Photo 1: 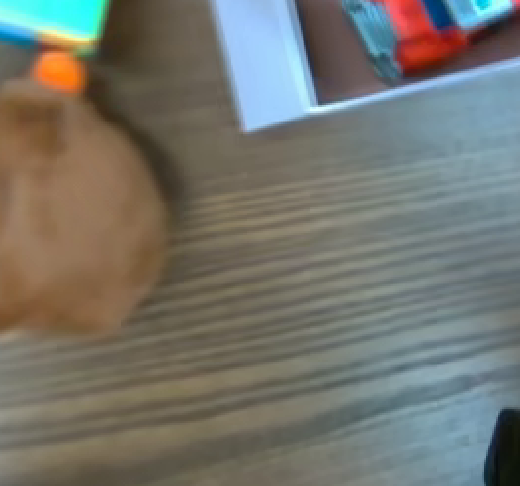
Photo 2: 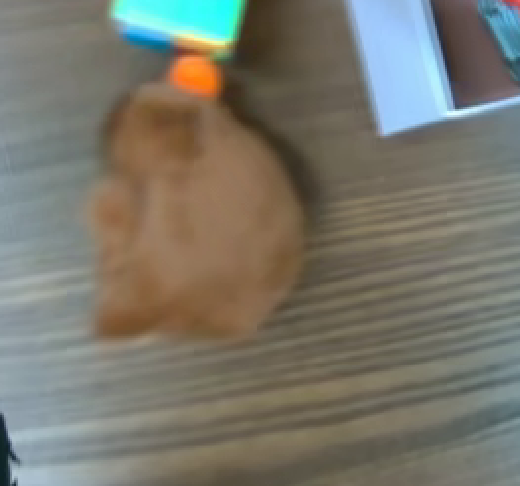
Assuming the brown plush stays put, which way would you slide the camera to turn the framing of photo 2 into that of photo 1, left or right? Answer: right
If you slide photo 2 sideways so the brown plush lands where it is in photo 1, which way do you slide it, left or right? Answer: left
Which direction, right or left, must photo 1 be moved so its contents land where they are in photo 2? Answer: right
